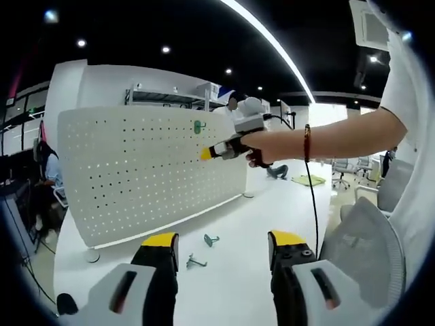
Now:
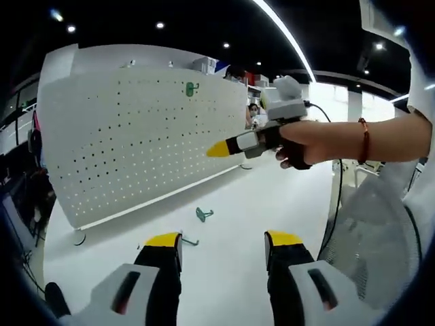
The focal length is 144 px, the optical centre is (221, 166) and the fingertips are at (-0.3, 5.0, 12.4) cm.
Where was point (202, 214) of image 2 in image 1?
[209, 240]
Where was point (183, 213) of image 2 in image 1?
[192, 239]
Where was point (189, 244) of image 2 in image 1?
[198, 265]
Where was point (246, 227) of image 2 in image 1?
[250, 249]
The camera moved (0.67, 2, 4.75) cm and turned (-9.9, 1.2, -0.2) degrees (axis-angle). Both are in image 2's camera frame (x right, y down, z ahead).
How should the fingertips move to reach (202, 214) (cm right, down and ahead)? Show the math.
In image 1: (209, 240)
Lens distortion: small
With the camera's turn undone = (209, 240) rotated by (9.9, -1.2, 0.2) degrees = (207, 211)
Parallax in x = 207 - 202 = 5 px, too small to triangulate
Estimated depth ≈ 32.3 cm
Right of the camera ≈ -4.4 cm
Down from the camera ≈ 11.4 cm
Offset = (right, down, depth) - fingertips = (-4.4, 11.4, 32.3) - (-0.3, 5.0, 12.4) = (-4.1, 6.4, 19.9) cm
If I closed now, would that point be between the fingertips? no
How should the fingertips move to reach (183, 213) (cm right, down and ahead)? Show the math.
In image 1: (192, 239)
Lens distortion: too large to triangulate
Estimated depth ≈ 34.9 cm
Right of the camera ≈ -9.6 cm
Down from the camera ≈ 12.1 cm
Offset = (right, down, depth) - fingertips = (-9.6, 12.1, 34.9) - (-0.3, 5.0, 12.4) = (-9.3, 7.1, 22.5) cm
If I closed now, would that point be between the fingertips? no
